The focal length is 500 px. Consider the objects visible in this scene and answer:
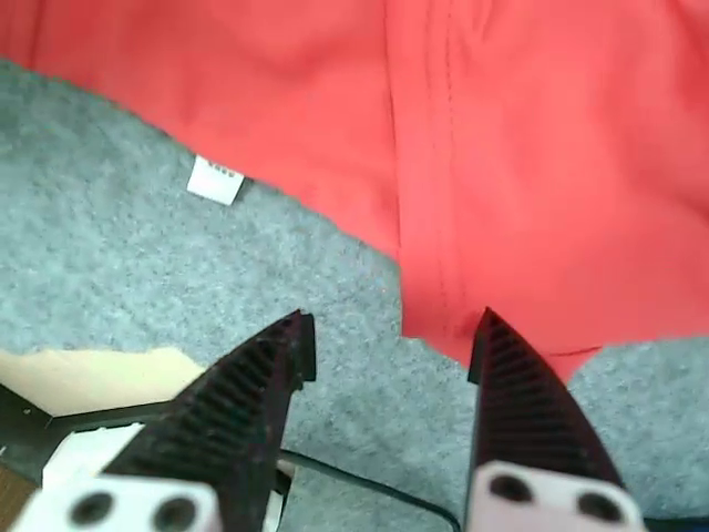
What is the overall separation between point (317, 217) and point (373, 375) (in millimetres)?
68

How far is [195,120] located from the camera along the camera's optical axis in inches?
5.73

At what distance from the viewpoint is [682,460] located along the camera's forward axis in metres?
0.20

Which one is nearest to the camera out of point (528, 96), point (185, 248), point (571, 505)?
point (571, 505)

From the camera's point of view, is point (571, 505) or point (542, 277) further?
point (542, 277)

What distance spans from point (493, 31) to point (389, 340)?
0.346 feet

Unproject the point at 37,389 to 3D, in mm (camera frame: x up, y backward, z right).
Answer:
(-54, -208, -128)

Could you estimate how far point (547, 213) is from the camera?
0.14 m

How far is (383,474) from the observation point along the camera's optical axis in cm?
21.9

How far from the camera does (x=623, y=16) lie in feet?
0.42

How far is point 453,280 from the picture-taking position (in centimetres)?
15.3

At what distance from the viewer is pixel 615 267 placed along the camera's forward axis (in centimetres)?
14.8

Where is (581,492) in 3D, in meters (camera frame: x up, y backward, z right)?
(-0.034, -0.074, 0.034)

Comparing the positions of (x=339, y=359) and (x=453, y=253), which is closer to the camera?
(x=453, y=253)

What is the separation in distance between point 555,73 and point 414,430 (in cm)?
14.2

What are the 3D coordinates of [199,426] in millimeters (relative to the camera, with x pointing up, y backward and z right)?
(-30, -92, -27)

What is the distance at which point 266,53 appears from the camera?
13.8 cm

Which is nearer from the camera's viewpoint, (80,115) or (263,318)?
(80,115)

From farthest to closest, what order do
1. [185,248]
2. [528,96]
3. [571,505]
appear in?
[185,248] > [528,96] > [571,505]

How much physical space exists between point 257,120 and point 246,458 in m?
0.09

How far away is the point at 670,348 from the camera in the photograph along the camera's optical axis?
178 mm

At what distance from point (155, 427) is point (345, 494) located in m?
0.16

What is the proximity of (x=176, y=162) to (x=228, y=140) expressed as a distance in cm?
2.1
